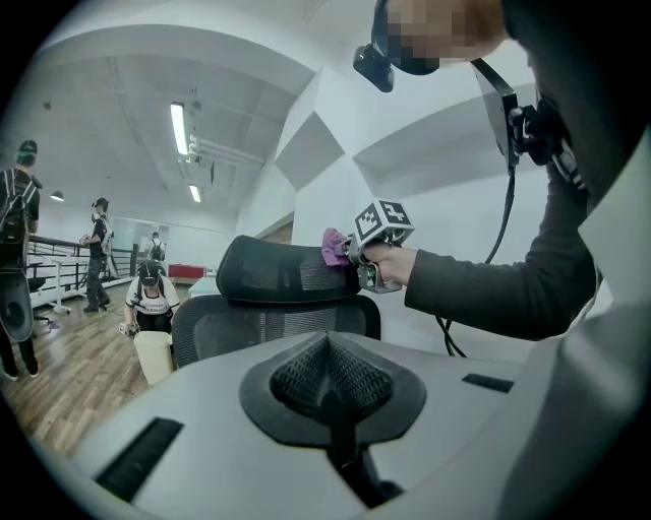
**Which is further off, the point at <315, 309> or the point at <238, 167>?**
The more distant is the point at <238, 167>.

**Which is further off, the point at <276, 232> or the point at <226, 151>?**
The more distant is the point at <226, 151>.

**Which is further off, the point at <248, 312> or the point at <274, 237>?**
The more distant is the point at <274, 237>.

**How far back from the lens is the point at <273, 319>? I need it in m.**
The camera is 0.34 m from the point at <273, 319>.

